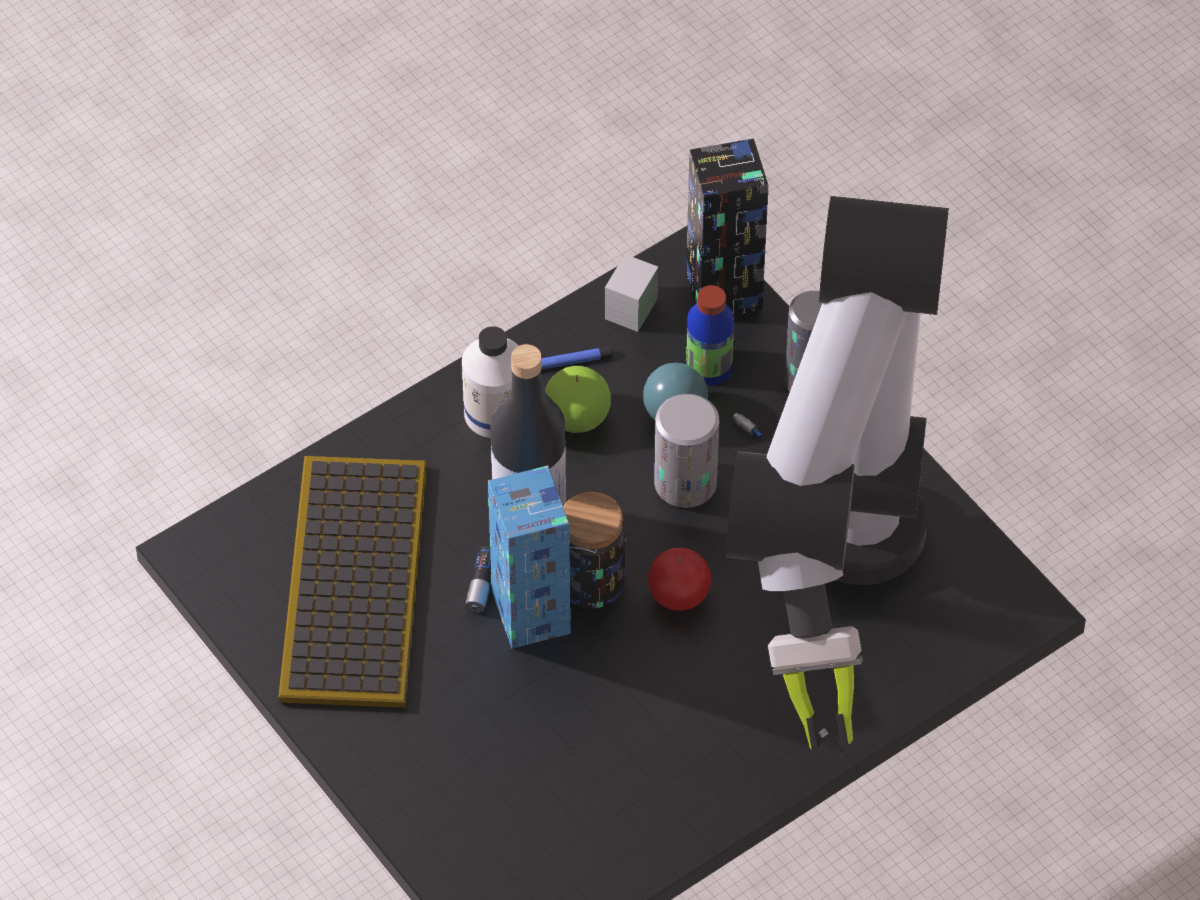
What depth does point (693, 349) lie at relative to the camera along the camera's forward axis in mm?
4640

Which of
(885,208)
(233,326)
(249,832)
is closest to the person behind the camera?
(885,208)

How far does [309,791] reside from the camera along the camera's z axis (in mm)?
5358

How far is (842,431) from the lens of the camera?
13.682 ft

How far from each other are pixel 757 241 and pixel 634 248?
47.79 inches

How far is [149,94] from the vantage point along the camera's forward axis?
19.673ft

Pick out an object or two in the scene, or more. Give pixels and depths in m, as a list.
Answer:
- bottle [486,377]: 4.561 m
- jar [595,549]: 4.428 m

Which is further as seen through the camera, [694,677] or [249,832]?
[249,832]

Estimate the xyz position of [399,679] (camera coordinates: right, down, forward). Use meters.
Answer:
(-0.205, 0.235, 4.450)

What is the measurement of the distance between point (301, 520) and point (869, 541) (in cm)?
59.5

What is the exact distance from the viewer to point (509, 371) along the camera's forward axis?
4.56 meters

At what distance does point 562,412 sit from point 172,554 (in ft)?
1.49

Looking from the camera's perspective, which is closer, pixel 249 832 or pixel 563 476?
pixel 563 476

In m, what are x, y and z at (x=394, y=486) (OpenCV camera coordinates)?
(-0.217, 0.038, 4.584)

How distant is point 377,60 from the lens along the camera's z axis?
603.1 cm

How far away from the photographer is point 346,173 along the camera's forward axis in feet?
19.41

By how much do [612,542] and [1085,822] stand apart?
1134mm

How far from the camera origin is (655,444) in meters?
4.54
